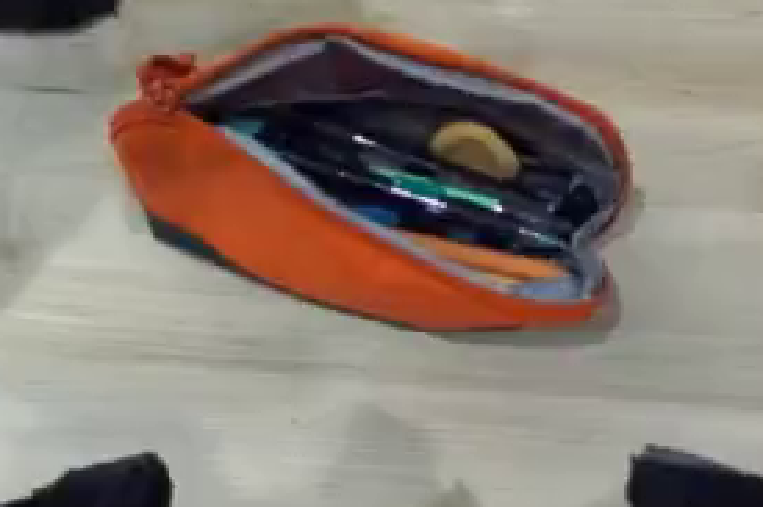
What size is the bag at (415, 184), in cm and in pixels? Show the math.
Physical span ≈ 20.8 cm
Edges: (124, 107), (601, 234)
Apparent span = sqrt((601 - 124)^2 + (234 - 107)^2) = 494 px
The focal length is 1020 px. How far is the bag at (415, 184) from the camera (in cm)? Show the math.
Depth = focal length * physical span / apparent span = 1020 * 20.8 / 494 = 42.9 cm
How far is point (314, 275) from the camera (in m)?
0.43
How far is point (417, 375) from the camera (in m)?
0.47
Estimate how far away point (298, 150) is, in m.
0.46
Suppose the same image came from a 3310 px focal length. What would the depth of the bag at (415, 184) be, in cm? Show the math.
Depth = focal length * physical span / apparent span = 3310 * 20.8 / 494 = 139.4 cm
